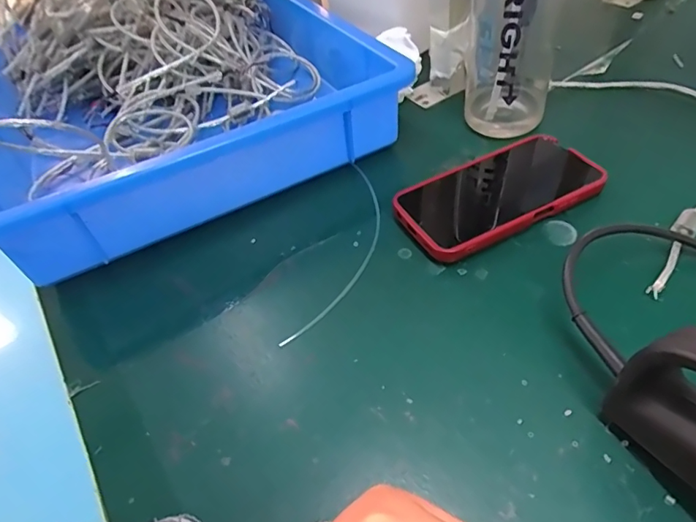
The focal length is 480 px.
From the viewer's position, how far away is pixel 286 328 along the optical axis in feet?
1.141

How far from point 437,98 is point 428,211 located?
0.562ft

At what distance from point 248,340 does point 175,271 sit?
0.320 feet

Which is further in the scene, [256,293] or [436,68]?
[436,68]

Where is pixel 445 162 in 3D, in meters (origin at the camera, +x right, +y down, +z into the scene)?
(0.092, -0.093, 0.453)

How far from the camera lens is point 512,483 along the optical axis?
26.5 cm

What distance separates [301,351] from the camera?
33.6 centimetres

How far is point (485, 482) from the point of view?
26.7cm

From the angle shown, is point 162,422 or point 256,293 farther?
point 256,293

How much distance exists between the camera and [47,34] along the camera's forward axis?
0.577 metres

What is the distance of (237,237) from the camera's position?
1.348 ft

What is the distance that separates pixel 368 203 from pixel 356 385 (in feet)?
0.566

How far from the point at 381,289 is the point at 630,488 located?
0.192m

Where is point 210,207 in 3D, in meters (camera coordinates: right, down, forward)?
(-0.116, -0.046, 0.407)

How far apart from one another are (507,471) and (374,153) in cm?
30.2

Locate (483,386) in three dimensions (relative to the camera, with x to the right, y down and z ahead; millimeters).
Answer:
(86, 79, 304)

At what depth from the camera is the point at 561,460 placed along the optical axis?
0.268 metres

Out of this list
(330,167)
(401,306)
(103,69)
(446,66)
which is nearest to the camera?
(401,306)

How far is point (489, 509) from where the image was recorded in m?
0.258

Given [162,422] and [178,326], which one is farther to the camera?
[178,326]

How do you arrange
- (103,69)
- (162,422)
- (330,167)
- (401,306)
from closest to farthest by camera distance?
1. (162,422)
2. (401,306)
3. (330,167)
4. (103,69)

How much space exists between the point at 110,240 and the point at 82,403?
12.4 cm

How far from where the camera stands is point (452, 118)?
1.618 ft
